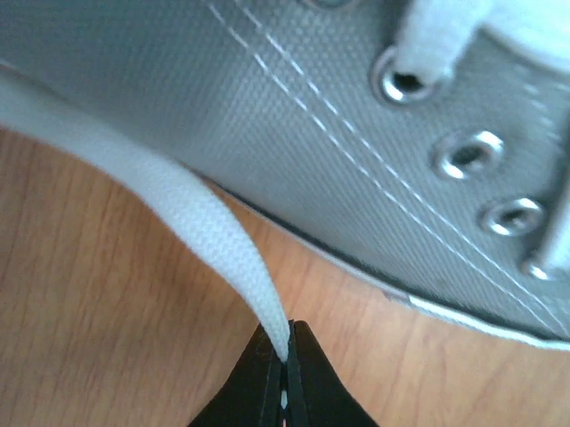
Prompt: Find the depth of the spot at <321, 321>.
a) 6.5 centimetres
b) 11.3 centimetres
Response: b)

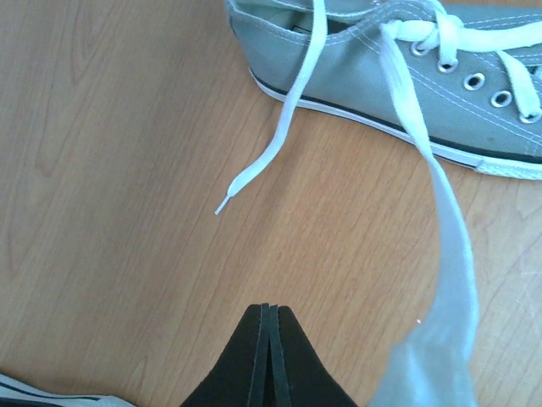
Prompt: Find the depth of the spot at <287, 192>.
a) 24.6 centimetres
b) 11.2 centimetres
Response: a)

